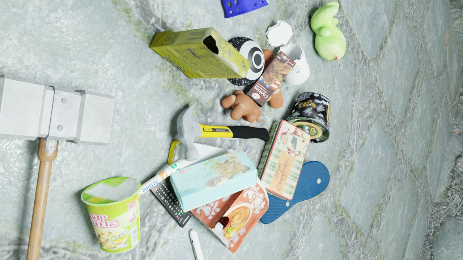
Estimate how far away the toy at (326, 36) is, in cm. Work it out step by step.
Edge pixels: (327, 2), (339, 65)
Physical size ≈ 20.6 cm
Apparent size = √((339 - 327)² + (65 - 2)²) = 64 px
Focal length ≈ 330 px
Depth = focal length × physical size / apparent size = 330 × 20.6 / 64 = 106.2 cm
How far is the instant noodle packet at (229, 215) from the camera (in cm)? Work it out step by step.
Edge pixels: (260, 181), (211, 232)
Physical size ≈ 17.5 cm
Apparent size = √((260 - 211)² + (232 - 181)²) = 71 px
Depth = focal length × physical size / apparent size = 330 × 17.5 / 71 = 81.3 cm
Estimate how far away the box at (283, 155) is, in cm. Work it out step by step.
Edge pixels: (292, 124), (271, 195)
Physical size ≈ 20.7 cm
Apparent size = √((292 - 271)² + (195 - 124)²) = 74 px
Depth = focal length × physical size / apparent size = 330 × 20.7 / 74 = 92.3 cm
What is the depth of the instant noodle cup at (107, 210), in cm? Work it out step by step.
Edge pixels: (112, 177), (111, 252)
Physical size ≈ 13.3 cm
Apparent size = √((112 - 111)² + (252 - 177)²) = 75 px
Depth = focal length × physical size / apparent size = 330 × 13.3 / 75 = 58.5 cm
